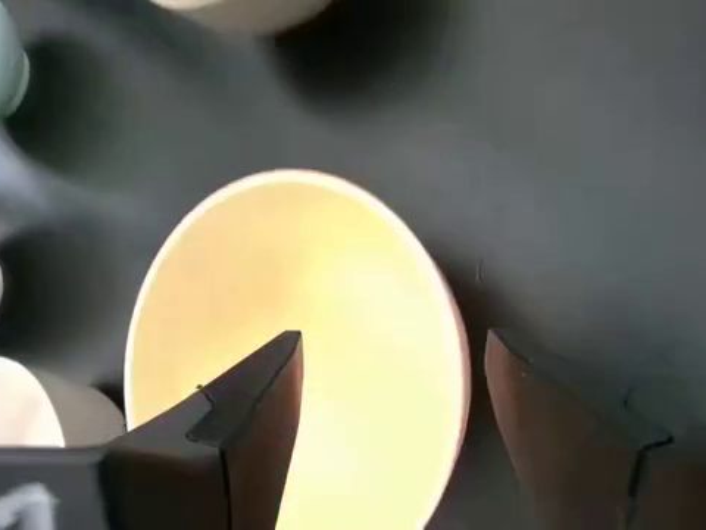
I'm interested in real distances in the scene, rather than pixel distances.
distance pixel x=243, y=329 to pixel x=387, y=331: 7.1 cm.
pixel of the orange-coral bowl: x=318, y=339
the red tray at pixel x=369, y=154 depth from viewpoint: Not visible.
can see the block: No.
